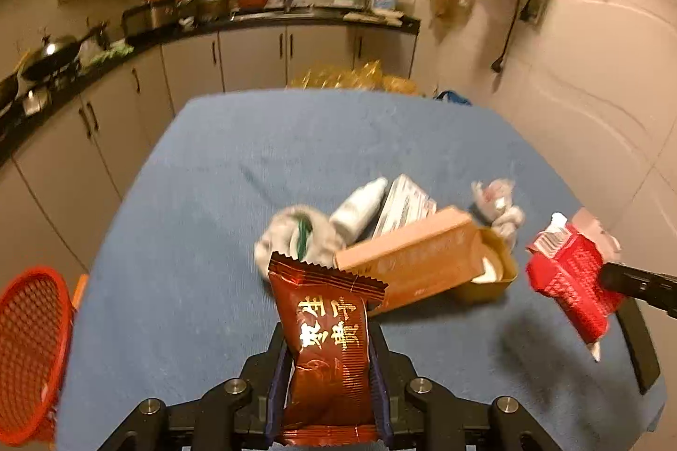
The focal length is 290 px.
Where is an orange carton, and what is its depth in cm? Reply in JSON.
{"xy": [435, 253], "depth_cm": 19.4}
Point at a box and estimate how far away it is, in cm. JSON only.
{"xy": [497, 253], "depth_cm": 24.5}
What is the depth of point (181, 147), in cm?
35.7
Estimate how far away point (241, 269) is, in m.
0.24
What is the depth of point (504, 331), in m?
0.21
